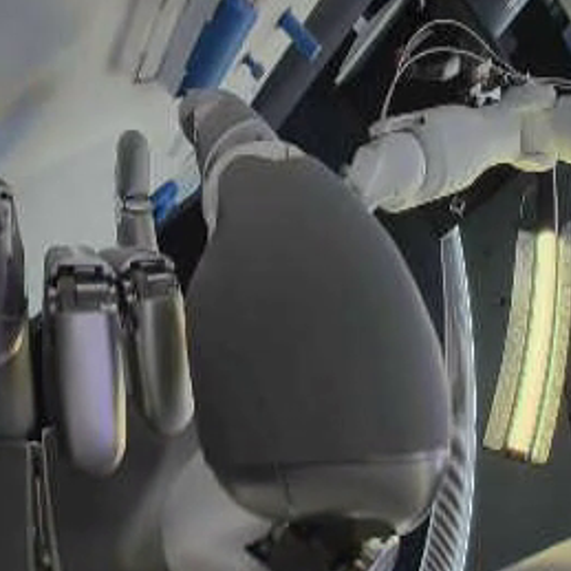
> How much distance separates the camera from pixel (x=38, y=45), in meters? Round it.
The camera is 0.07 m from pixel (x=38, y=45).
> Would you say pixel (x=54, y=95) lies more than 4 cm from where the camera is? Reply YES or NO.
YES
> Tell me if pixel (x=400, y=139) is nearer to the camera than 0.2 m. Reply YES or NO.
NO
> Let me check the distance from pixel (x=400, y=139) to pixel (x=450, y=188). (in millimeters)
About 106 mm apart.
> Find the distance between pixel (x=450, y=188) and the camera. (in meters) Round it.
Somewhere near 0.43 m.
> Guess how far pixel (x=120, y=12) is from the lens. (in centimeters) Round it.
Its depth is about 9 cm.
